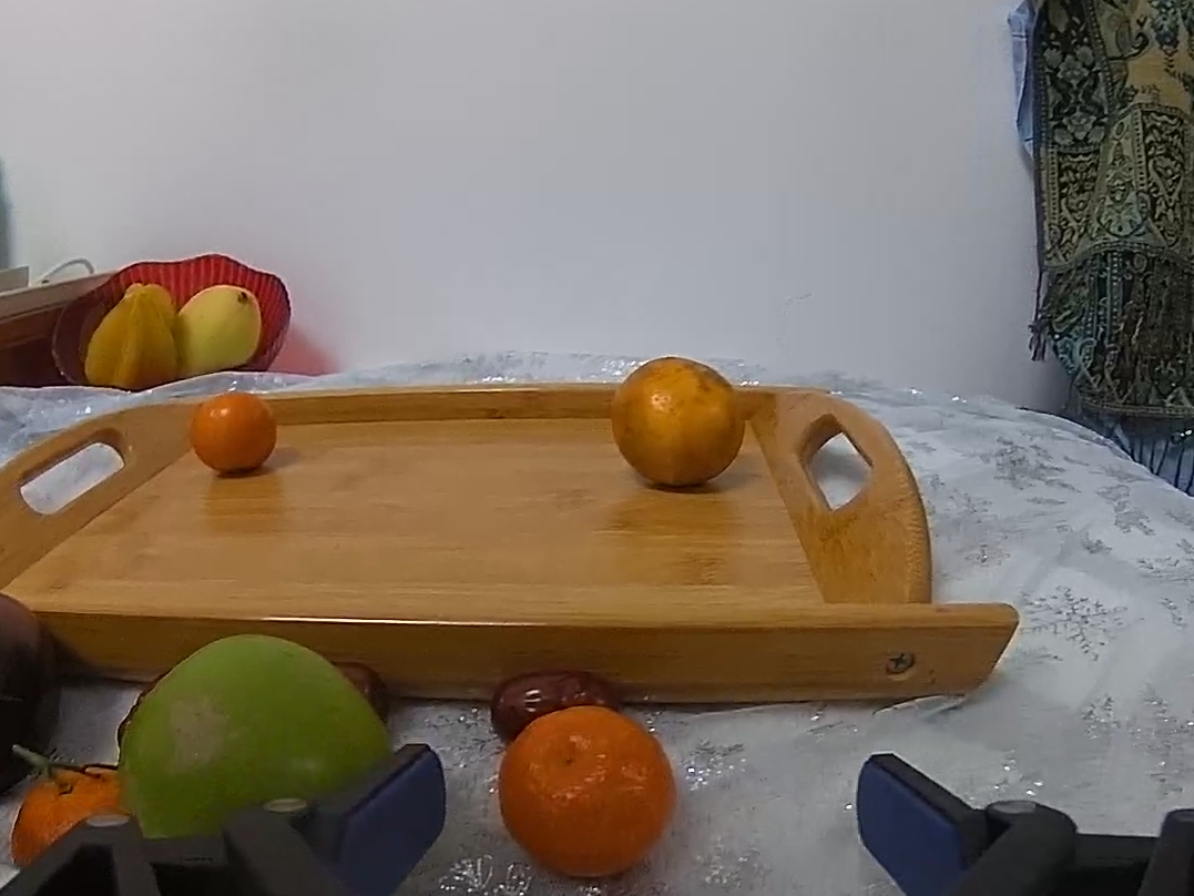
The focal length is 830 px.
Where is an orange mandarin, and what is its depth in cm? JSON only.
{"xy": [587, 792], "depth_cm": 15.3}
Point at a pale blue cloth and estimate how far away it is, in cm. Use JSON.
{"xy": [1163, 653], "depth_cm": 23.3}
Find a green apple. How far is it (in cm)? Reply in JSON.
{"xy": [254, 736], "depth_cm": 12.5}
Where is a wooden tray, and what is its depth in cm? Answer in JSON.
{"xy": [465, 542], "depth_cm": 27.8}
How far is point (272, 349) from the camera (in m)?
0.608
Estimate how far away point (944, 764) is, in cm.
18.5
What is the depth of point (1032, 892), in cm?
7.2
